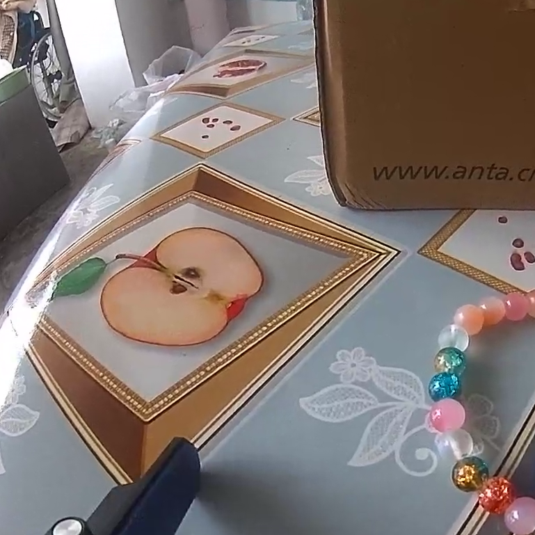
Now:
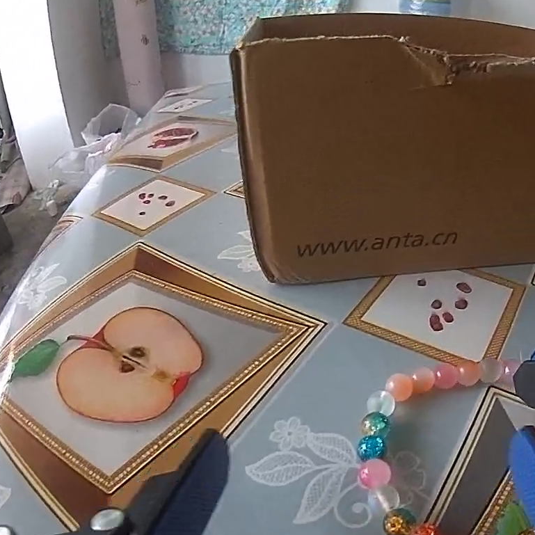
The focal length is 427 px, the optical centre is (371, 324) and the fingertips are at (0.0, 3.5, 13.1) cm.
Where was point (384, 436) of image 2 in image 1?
[459, 375]
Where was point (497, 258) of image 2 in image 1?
out of view
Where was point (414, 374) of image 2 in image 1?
[484, 304]
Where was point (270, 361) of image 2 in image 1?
[336, 286]
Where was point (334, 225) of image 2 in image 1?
[415, 149]
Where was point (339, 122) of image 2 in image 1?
[426, 36]
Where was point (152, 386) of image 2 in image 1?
[204, 309]
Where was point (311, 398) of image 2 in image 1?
[378, 328]
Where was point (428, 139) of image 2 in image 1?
[520, 65]
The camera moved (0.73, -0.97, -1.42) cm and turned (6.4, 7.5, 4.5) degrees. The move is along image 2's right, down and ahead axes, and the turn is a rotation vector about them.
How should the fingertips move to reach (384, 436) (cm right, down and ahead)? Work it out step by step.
Match in image 1: (459, 375)
Lens distortion: small
With the camera's turn undone = (459, 375) rotated by (-6.4, -7.5, -4.5) degrees = (409, 418)
Disparity in x = 409 - 384 = 25 px
Pixels from centre = 409 - 371 = 38 px
Depth = (focal length × move right - pixels from centre × move ahead) / disparity = (427 × 0.73 - 38 × (-1.42)) / 25 = (311.71 - (-53.96)) / 25 = 365.67 / 25 = 14.6 cm
Right of the camera ≈ 0.5 cm
Down from the camera ≈ 4.0 cm
From the fingertips = (right, down, depth) - fingertips = (0.5, 4.0, 14.6) - (0.0, 3.5, 13.1) = (0.5, 0.5, 1.5) cm
If I closed now, would that point be between the fingertips? maybe
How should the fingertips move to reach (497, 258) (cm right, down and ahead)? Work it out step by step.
Match in image 1: out of view, so can't triangulate
Estimated depth ≈ 22.2 cm
Right of the camera ≈ 6.8 cm
Down from the camera ≈ -3.5 cm
From the fingertips = (right, down, depth) - fingertips = (6.8, -3.5, 22.2) - (0.0, 3.5, 13.1) = (6.8, -7.0, 9.1) cm
If I closed now, would that point be between the fingertips? no
